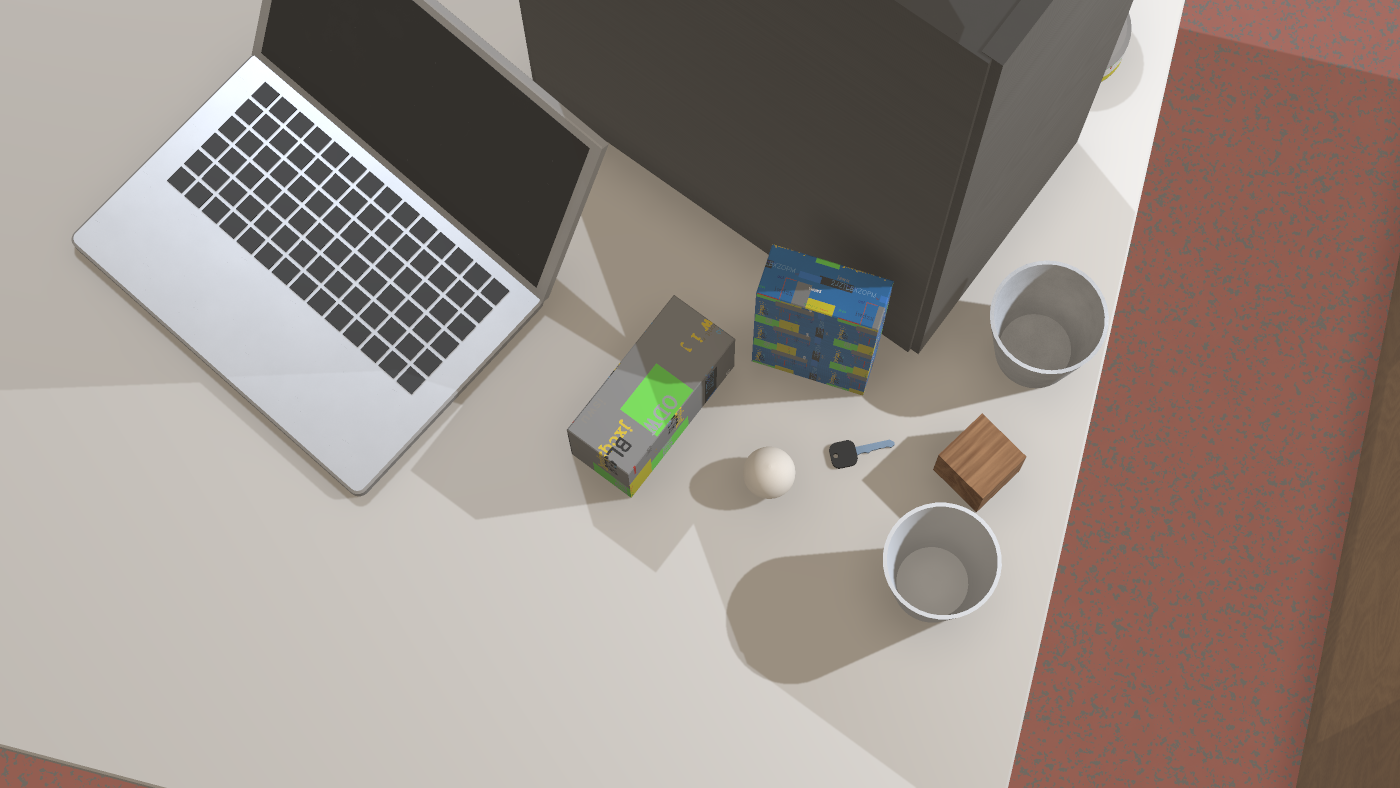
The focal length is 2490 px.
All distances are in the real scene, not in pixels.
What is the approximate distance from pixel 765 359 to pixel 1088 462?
72.6cm

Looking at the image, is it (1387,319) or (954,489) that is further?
(1387,319)

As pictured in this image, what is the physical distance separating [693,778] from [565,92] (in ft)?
1.760

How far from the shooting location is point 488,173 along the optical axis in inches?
73.82

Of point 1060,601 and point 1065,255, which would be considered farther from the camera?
point 1060,601

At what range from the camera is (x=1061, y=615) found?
8.192 feet

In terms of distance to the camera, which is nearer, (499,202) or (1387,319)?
(499,202)

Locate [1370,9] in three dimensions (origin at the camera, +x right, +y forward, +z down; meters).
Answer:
(0.719, 2.671, -0.412)

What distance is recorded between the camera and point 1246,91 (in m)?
2.646

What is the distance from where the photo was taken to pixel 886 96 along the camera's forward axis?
4.973 ft

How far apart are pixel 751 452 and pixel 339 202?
378 mm

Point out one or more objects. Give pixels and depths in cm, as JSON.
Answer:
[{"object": "ball", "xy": [769, 472], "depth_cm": 186.2}, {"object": "box", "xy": [819, 319], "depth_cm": 176.9}]

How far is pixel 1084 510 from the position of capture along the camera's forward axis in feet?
8.286

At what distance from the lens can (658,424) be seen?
6.019 feet

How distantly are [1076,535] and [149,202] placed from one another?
1034 mm

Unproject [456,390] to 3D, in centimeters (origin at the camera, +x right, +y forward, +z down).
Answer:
(-18.7, 190.8, -0.3)

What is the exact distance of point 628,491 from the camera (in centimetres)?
188.1

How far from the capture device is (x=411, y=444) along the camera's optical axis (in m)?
1.904
